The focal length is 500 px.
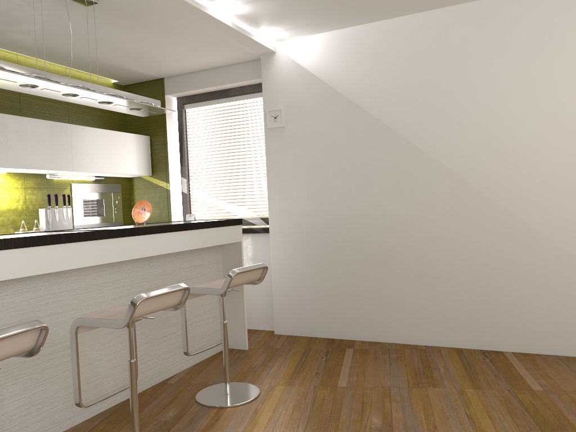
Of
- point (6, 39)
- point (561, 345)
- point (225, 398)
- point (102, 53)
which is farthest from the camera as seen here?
point (102, 53)

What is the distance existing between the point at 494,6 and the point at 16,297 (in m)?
3.84

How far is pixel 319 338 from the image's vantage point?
179 inches

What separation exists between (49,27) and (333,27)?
228cm

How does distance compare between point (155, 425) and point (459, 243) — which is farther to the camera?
point (459, 243)

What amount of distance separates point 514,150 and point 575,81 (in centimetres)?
62

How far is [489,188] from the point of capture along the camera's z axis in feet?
12.8

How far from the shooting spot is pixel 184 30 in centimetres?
400

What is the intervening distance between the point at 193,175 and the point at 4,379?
10.7 ft

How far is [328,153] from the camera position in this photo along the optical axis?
4481 mm

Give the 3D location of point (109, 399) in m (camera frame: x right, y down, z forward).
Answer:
(-1.13, 1.17, 3.17)

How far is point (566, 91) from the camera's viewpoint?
3.66m

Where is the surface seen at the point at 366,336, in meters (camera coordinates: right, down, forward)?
(0.69, 1.06, 4.39)

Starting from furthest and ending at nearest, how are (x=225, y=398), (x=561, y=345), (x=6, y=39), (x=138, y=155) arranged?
(x=138, y=155), (x=6, y=39), (x=561, y=345), (x=225, y=398)

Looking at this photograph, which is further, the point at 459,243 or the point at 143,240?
the point at 459,243

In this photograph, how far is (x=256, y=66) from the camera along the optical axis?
4.89m

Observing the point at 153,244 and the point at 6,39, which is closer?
the point at 153,244

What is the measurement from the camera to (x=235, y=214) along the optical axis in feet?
17.3

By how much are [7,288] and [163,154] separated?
3.04 m

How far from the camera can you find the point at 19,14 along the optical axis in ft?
11.5

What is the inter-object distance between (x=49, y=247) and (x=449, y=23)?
3360 mm

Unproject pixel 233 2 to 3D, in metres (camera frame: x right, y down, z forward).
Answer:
(-0.41, -1.59, 3.71)

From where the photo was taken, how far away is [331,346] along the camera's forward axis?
168 inches
